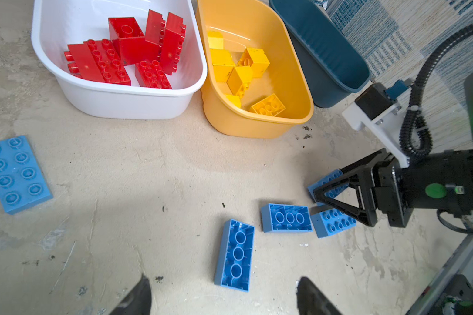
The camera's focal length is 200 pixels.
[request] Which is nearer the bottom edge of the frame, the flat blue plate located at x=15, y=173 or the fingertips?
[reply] The fingertips
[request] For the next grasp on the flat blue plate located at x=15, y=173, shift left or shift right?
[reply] Left
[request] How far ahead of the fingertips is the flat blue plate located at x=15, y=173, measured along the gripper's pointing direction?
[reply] 10.1 centimeters
